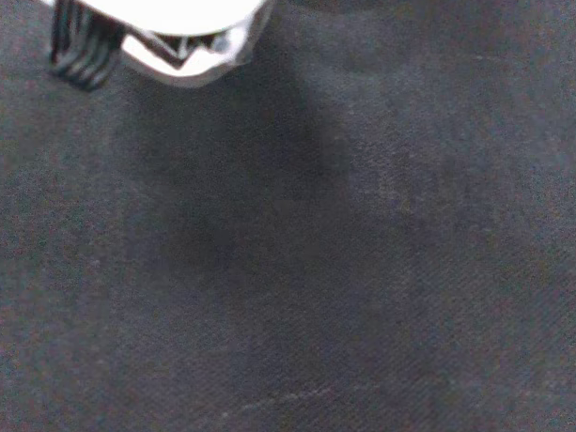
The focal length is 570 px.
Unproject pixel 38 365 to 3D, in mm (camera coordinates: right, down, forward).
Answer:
(-40, 24, 93)

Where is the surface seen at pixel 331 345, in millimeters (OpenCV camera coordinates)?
(7, 22, 99)

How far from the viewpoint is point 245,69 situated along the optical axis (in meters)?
0.123

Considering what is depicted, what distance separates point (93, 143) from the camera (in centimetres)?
11.1

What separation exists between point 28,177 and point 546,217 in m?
0.100

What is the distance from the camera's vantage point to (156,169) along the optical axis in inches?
4.35

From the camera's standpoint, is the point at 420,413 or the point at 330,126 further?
the point at 330,126

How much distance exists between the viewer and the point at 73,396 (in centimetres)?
9.1

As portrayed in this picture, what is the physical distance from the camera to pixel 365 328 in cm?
10.1

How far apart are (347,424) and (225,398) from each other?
0.066 feet

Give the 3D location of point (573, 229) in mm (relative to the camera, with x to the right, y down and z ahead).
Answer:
(57, 3, 115)

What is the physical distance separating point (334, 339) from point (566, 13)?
0.102m

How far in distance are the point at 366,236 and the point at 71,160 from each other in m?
0.058

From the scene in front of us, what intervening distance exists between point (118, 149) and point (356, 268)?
0.167ft

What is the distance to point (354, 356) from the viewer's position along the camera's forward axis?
99 mm

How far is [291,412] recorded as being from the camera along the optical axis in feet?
0.306

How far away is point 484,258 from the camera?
0.110 m

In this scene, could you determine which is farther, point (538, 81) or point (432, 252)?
point (538, 81)

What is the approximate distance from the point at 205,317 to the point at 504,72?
0.087 meters

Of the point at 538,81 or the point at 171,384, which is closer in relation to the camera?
the point at 171,384

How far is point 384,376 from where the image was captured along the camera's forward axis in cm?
9.8
